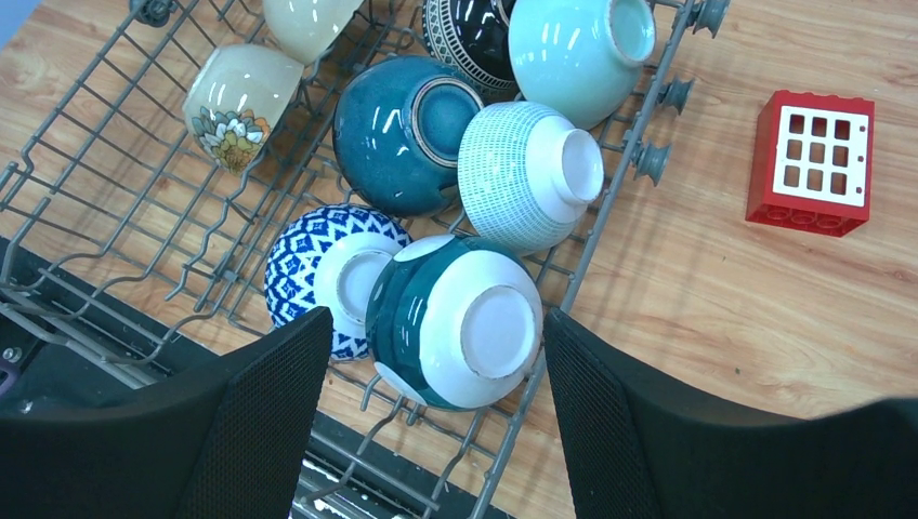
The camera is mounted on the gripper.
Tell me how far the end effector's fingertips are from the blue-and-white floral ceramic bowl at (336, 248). 0.162 m.
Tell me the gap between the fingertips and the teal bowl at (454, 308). 0.105 m.
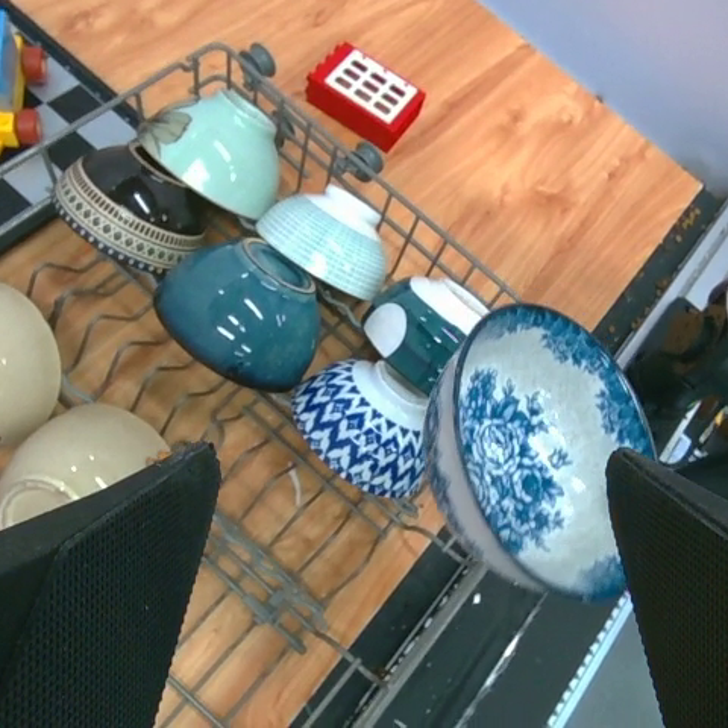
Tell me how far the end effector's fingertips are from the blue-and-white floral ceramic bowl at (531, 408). 0.164 m.
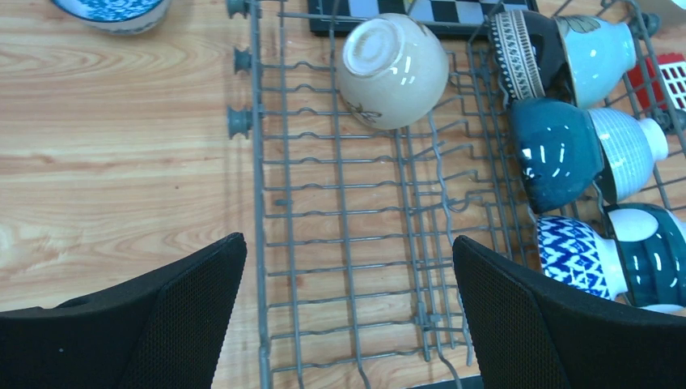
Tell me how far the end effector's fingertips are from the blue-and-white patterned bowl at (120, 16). 0.395 m.
